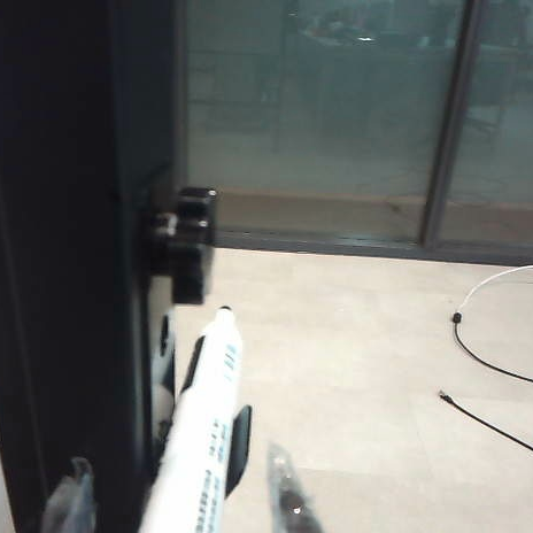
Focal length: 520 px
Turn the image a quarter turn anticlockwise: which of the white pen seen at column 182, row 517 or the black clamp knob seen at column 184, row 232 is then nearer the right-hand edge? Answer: the white pen
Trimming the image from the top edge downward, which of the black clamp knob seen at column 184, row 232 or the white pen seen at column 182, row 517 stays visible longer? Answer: the white pen
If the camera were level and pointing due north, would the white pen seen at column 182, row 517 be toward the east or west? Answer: west
